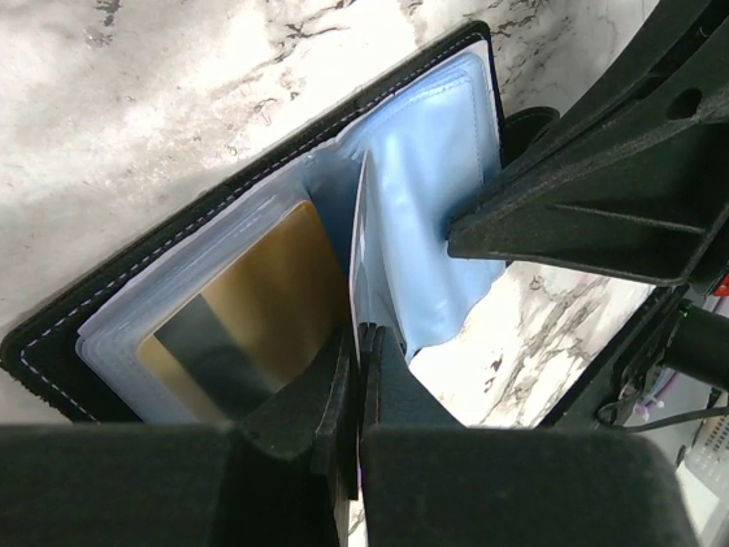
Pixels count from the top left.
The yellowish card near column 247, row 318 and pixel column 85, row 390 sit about 4 centimetres from each other.
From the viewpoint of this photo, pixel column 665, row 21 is 14 centimetres away.
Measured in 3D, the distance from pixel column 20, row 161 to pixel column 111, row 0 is 3 centimetres.
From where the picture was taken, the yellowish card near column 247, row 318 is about 12 centimetres away.
